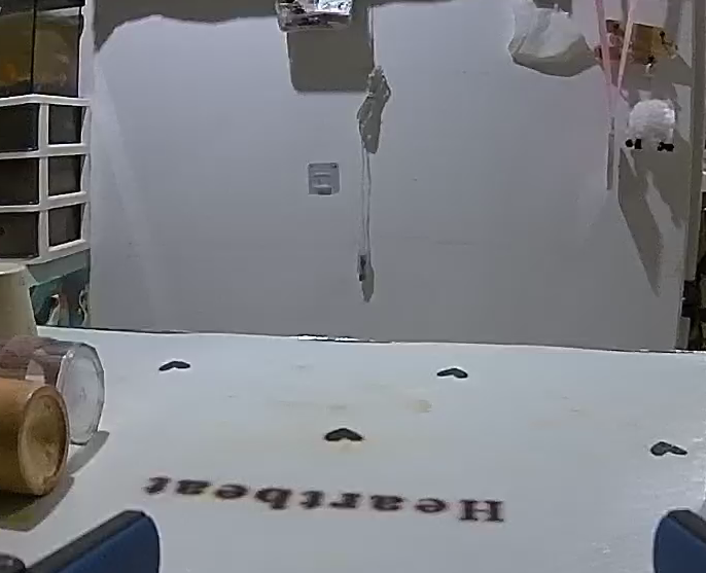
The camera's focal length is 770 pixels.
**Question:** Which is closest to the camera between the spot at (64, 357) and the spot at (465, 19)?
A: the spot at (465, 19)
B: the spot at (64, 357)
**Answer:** B: the spot at (64, 357)

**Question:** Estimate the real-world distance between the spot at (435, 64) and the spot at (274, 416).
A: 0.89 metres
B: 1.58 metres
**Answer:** A: 0.89 metres

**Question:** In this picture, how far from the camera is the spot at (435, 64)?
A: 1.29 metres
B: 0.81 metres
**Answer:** A: 1.29 metres

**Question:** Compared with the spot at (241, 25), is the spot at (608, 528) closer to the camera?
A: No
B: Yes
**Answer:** B: Yes

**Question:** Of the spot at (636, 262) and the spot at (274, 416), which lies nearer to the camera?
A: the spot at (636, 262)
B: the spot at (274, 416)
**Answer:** B: the spot at (274, 416)

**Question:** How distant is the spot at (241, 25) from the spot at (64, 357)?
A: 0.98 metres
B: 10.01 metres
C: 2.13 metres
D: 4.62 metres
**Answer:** A: 0.98 metres

